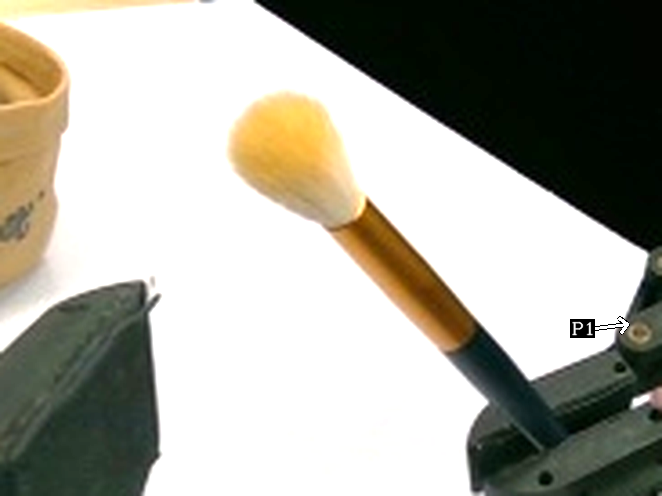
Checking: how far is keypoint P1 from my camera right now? 177 mm
